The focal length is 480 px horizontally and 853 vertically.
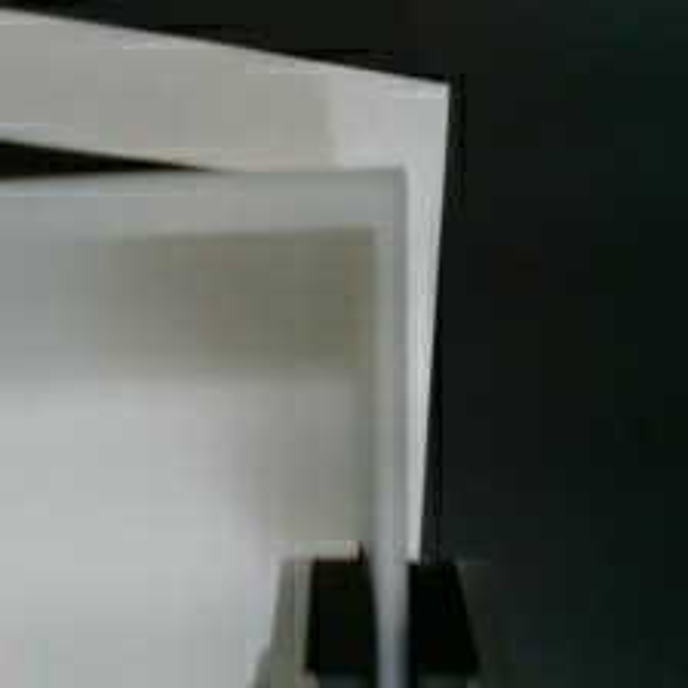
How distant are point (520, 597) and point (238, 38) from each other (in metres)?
0.165

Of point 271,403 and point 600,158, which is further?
point 600,158

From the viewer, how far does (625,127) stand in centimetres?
18.8

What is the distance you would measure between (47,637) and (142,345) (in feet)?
0.193

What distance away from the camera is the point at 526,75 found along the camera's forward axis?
0.599 feet

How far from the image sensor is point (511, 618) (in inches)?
7.89

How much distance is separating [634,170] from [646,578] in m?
0.096

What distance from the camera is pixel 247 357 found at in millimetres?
137

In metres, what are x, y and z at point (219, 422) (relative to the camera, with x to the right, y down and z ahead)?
(-0.037, 0.013, 0.138)

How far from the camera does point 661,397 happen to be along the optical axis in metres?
0.199

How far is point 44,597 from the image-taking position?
14.2cm

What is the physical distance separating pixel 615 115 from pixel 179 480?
17.4 cm

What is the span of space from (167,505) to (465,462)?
112 millimetres

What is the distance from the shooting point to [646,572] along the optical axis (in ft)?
0.674

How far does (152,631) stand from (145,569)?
0.037 ft

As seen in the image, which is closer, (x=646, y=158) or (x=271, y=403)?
(x=271, y=403)

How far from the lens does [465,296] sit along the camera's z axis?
18.7 cm

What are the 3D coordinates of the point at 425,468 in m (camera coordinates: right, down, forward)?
(0.022, 0.021, 0.139)

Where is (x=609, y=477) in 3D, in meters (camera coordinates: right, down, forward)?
(0.107, 0.032, 0.200)

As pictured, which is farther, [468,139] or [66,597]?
[468,139]

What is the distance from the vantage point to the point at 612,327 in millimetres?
194
